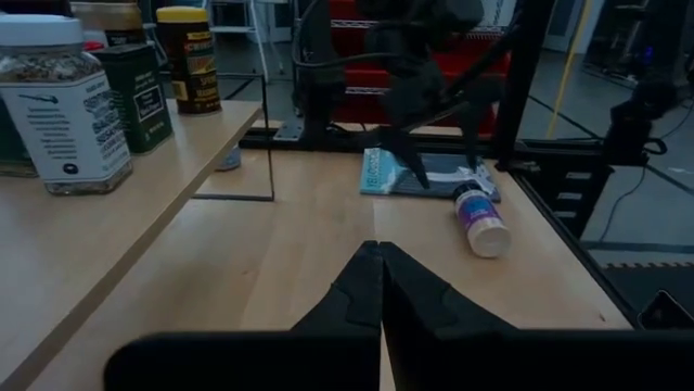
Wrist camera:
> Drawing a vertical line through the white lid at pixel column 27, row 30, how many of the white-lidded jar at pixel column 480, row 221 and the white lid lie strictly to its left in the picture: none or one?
none
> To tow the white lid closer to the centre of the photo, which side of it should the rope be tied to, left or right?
right
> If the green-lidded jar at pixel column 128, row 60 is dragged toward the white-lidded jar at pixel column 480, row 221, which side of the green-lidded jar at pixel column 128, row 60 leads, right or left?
right
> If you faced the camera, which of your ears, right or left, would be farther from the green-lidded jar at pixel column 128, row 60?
left
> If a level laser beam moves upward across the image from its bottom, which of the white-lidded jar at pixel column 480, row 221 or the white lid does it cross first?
the white-lidded jar
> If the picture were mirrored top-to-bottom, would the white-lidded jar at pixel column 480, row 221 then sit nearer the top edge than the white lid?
yes
